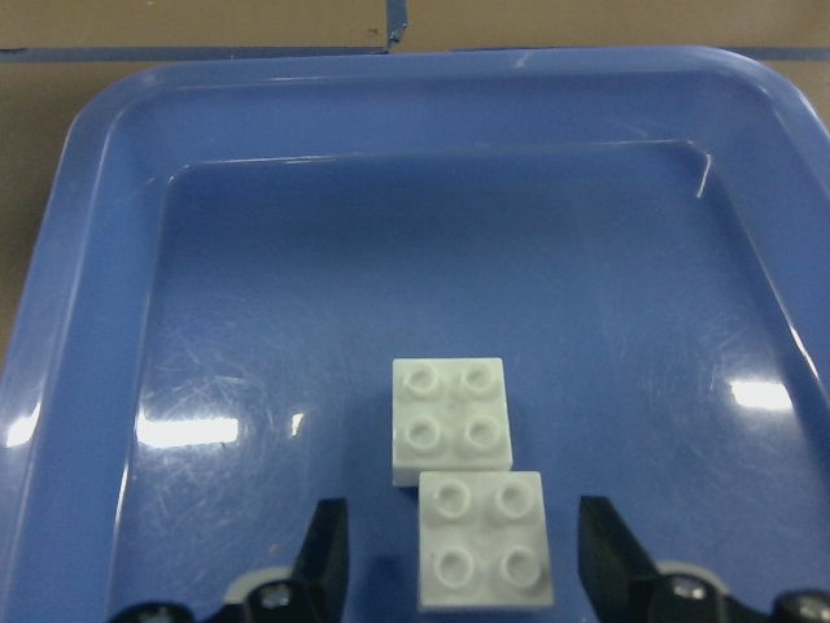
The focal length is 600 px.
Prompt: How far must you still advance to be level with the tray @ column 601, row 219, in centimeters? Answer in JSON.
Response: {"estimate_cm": 7.6}

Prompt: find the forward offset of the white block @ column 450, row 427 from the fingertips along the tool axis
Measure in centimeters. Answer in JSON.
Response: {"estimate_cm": 0.6}

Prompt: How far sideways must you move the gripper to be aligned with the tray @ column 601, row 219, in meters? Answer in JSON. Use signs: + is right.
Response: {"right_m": 0.057}

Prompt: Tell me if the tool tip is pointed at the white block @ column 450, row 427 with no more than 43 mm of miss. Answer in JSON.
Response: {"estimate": true}

